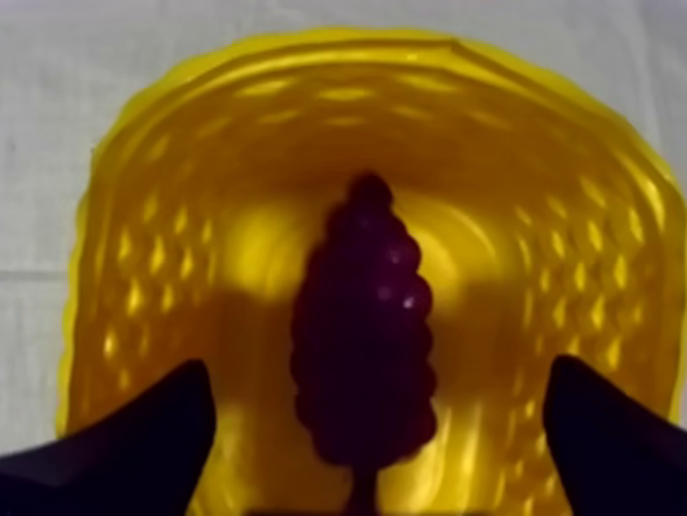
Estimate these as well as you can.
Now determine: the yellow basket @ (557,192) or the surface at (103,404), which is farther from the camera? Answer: the yellow basket @ (557,192)
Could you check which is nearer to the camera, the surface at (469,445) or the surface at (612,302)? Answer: the surface at (612,302)
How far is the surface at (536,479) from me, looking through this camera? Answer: approximately 20.4 centimeters
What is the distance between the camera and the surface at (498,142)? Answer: approximately 18.5 centimeters
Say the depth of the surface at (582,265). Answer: approximately 19.1 centimeters
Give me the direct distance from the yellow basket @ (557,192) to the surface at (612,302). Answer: approximately 4.6 centimeters
